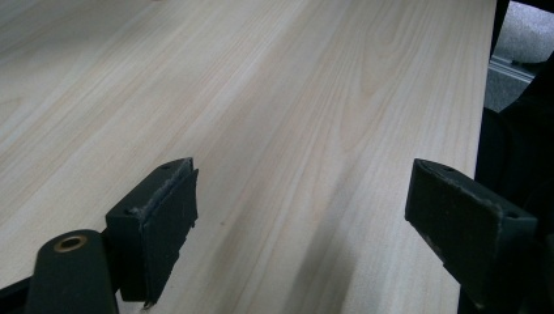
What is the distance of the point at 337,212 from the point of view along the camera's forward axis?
0.136 meters

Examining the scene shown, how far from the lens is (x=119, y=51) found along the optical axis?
173 mm

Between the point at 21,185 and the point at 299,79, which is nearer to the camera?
the point at 21,185

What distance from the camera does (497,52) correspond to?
1104 millimetres

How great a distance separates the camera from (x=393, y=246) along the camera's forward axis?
0.130m

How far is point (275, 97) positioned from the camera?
165 millimetres

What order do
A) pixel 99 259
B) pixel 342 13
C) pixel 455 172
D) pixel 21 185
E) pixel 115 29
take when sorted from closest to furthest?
1. pixel 99 259
2. pixel 455 172
3. pixel 21 185
4. pixel 115 29
5. pixel 342 13

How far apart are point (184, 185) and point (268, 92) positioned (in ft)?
0.318

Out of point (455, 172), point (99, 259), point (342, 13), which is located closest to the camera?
point (99, 259)

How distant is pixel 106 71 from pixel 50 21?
61 millimetres

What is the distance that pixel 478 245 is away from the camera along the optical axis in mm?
68

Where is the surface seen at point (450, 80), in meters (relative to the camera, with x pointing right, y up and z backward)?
(0.113, 0.050, -0.184)

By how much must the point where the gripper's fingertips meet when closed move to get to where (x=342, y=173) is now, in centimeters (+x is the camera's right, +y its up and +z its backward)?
(2.4, -0.1, -3.2)

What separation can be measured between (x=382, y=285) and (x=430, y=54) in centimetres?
15.8

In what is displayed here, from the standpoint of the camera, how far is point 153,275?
6.7 cm

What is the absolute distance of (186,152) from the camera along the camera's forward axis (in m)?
0.145

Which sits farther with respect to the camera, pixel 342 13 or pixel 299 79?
pixel 342 13

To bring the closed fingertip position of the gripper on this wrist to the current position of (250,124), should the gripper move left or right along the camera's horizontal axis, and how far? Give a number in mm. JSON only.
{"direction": "left", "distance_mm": 24}

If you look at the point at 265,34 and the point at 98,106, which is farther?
the point at 265,34

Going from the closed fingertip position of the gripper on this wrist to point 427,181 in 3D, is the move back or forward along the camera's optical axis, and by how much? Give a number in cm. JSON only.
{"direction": "back", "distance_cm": 2.7}

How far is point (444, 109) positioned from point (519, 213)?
126 mm

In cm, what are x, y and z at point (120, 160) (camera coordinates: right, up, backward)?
(-7.7, -0.2, -14.0)

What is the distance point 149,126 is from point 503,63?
4.485 ft

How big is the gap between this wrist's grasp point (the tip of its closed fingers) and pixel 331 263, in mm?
43

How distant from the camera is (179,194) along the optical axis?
0.081m

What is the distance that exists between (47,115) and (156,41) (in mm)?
75

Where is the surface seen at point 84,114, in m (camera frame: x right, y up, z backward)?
(-0.103, 0.023, -0.150)
